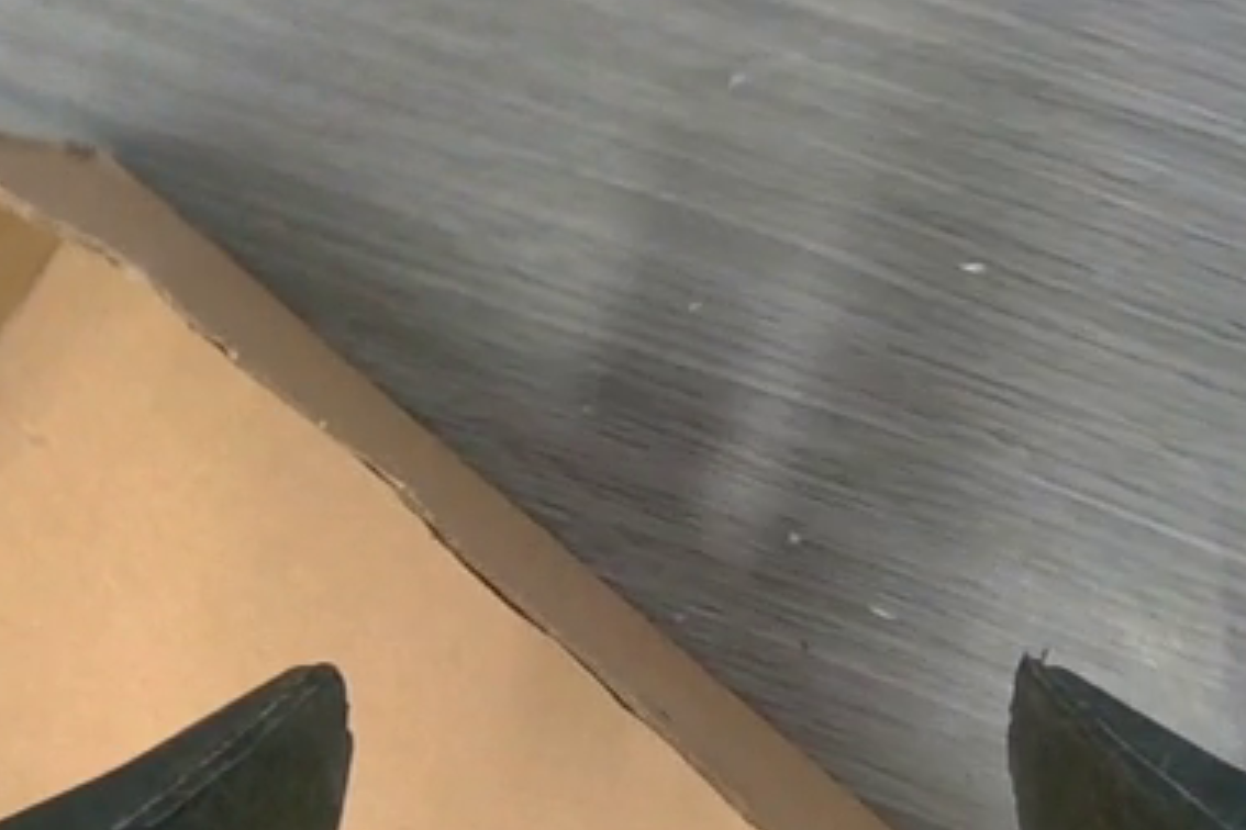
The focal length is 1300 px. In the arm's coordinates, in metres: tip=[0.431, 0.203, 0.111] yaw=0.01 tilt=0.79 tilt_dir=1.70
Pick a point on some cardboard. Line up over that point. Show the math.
Cardboard: pixel (11, 482)
Spot straight below the gripper: (736, 580)
Error right in the picture ≈ -0.146 m
Error up in the picture ≈ 0.018 m
Picture right, in the arm's axes = (cos(yaw), sin(yaw)) = (cos(0.01), sin(0.01)) = (1.000, 0.010)
Picture up, in the arm's axes = (-sin(yaw), cos(yaw)) = (-0.010, 1.000)
Move = error right * picture right + error up * picture up = -0.146 * (1.000, 0.010) + 0.018 * (-0.010, 1.000) = (-0.146, 0.017) m
Target = tip + move = (0.431, 0.203) + (-0.146, 0.017) = (0.285, 0.220) m
Distance to move = sqrt((-0.146)^2 + 0.017^2) = 0.147 m
Lined up before moving (within 0.02 m)? 0.147 >= 0.02, so no
